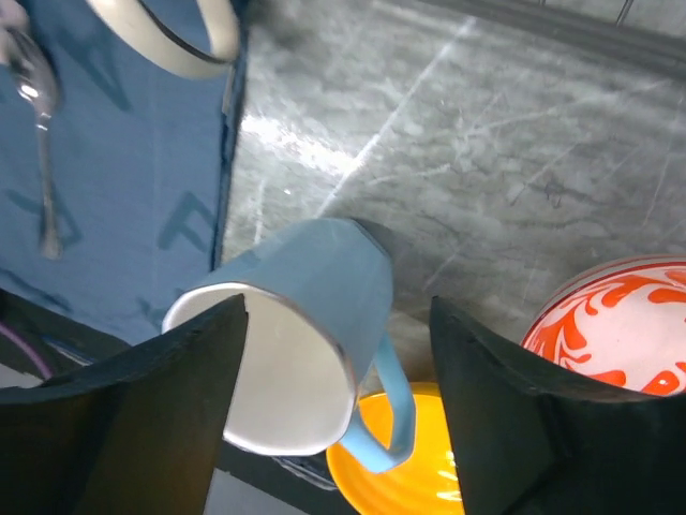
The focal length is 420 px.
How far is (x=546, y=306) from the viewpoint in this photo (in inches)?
6.92

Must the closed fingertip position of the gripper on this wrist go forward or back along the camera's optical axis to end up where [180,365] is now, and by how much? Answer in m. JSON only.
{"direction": "back", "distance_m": 0.057}

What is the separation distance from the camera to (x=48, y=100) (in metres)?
0.269

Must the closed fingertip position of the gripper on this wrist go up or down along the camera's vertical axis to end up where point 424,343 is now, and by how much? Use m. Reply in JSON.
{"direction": "down", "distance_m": 0.038}

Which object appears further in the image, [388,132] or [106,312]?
[106,312]

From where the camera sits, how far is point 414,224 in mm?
238

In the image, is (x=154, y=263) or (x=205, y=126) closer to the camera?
(x=205, y=126)

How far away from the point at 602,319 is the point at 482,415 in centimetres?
16.1

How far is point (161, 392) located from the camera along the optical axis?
0.275ft

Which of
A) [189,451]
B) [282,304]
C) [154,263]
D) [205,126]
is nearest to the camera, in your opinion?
[189,451]

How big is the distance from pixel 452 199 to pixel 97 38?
0.744ft

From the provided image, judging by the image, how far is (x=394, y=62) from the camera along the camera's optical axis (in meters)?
0.208

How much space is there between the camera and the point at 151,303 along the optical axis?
1.051 feet

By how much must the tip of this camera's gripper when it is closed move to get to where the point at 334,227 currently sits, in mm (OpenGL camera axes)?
(-3, 33, -73)

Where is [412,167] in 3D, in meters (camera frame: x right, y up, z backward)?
(0.033, 0.047, -0.226)

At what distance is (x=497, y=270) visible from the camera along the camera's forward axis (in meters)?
0.234

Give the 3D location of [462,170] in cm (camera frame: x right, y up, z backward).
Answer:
(5.8, 4.4, -21.9)

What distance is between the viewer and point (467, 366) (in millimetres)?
97

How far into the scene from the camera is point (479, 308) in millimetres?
246

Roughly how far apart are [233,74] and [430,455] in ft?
0.867

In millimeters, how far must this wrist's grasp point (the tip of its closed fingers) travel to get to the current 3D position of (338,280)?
26

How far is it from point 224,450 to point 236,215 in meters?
0.219

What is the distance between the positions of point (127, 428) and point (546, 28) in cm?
21.3

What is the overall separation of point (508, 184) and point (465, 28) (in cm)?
7.7

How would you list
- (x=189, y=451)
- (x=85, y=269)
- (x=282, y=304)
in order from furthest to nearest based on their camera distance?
1. (x=85, y=269)
2. (x=282, y=304)
3. (x=189, y=451)

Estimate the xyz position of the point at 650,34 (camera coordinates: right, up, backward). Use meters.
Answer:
(0.125, 0.092, -0.175)

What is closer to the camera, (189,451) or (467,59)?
(189,451)
